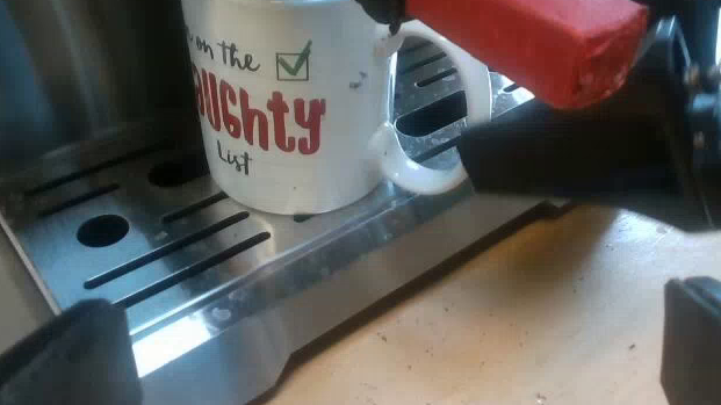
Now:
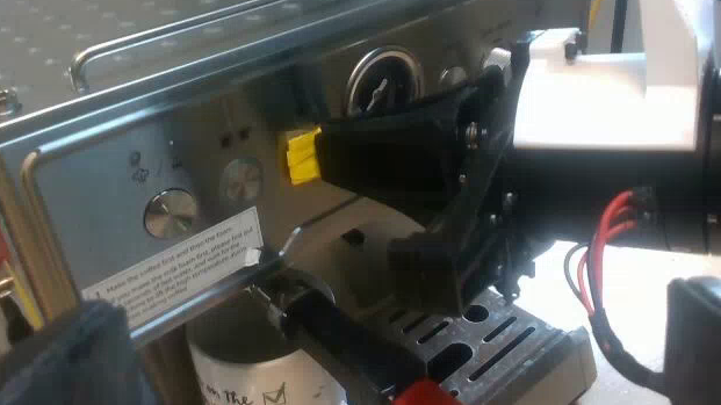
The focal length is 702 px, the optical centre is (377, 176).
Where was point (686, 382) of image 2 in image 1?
on the gripper
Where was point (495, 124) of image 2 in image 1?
out of view
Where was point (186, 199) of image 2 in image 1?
out of view
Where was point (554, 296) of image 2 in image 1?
hidden
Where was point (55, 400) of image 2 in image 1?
on the gripper
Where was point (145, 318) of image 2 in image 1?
out of view
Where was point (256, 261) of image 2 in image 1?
out of view
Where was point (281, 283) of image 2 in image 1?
out of view
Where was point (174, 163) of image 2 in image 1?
out of view
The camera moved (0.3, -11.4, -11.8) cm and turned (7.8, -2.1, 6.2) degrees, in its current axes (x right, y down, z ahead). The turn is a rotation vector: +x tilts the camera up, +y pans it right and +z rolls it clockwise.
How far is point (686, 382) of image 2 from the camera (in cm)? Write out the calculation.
In image 1: it moves with the camera, so can't triangulate
Depth by eye ~ 11.2 cm
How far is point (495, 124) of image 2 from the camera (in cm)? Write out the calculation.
In image 1: out of view, so can't triangulate
Depth by eye ~ 24.1 cm
